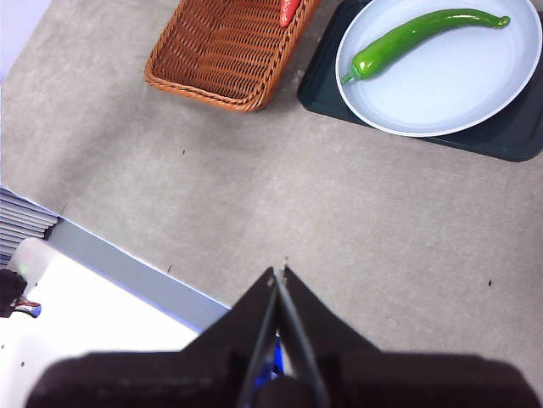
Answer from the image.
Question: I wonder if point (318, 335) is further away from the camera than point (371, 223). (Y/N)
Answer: N

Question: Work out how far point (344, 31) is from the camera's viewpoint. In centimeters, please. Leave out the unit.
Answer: 47.9

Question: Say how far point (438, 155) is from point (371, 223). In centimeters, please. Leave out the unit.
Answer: 9.7

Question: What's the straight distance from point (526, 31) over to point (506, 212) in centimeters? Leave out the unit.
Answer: 18.2

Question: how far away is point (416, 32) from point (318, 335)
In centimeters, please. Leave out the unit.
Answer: 41.2

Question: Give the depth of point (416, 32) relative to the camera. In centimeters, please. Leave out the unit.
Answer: 41.1

